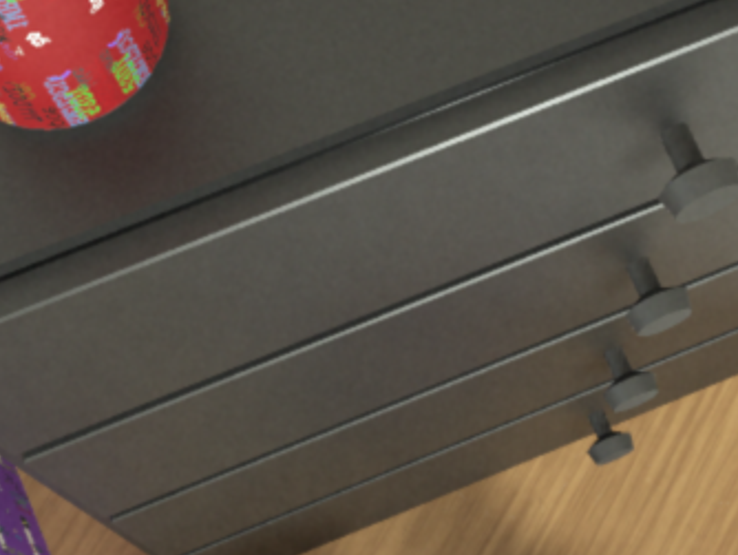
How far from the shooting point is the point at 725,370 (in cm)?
89.8

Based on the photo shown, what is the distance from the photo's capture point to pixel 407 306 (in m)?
0.558

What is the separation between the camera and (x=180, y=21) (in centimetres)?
44.5

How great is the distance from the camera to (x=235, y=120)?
17.05 inches

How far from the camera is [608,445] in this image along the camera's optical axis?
846 millimetres

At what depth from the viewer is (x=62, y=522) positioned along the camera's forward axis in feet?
3.083

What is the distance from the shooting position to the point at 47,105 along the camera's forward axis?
16.42 inches

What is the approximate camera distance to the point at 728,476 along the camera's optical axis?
916 mm

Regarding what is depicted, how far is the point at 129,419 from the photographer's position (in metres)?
0.553

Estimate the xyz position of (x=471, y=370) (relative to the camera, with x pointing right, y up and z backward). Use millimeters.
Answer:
(47, -42, -683)
